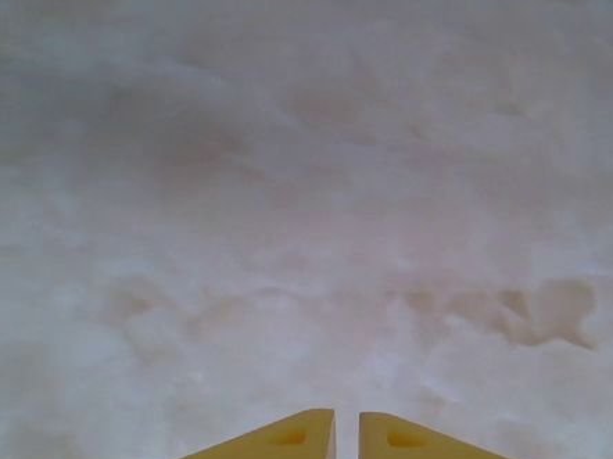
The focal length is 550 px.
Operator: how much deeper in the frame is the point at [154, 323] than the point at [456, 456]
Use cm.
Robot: Roughly 10.5 centimeters.
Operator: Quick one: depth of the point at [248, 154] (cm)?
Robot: Roughly 17.9 centimeters.
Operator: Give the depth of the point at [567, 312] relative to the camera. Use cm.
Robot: Roughly 19.9 centimeters.
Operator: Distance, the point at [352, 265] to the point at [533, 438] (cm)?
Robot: Roughly 9.8 centimeters.
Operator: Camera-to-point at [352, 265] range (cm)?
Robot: Roughly 18.6 centimeters.
